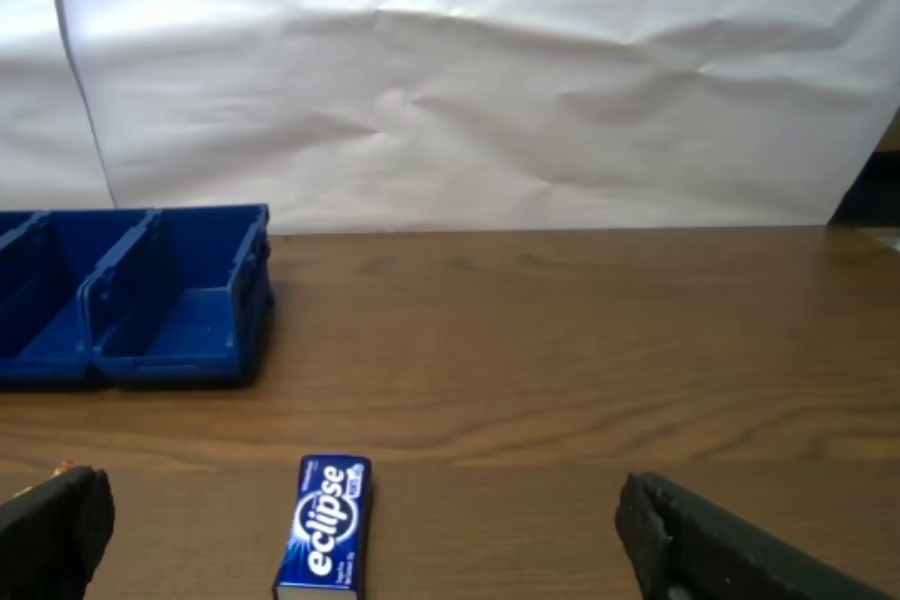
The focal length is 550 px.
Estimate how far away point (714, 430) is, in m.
0.34
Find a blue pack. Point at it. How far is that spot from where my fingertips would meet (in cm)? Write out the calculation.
Where the fingertips would meet: at (372, 473), depth ≈ 9.9 cm
Blue pack: at (324, 560), depth ≈ 24.8 cm
Ahead = object depth − fingertip depth = 24.8 − 9.9 = 14.9 cm
Right of the fingertips ≈ -2.1 cm
Down from the fingertips ≈ 8.6 cm
Distance = √(ahead² + right² + down²) = √(14.9² + (-2.1)² + 8.6²) = 17.3 cm
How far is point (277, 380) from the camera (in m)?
0.39
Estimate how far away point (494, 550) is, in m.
0.27
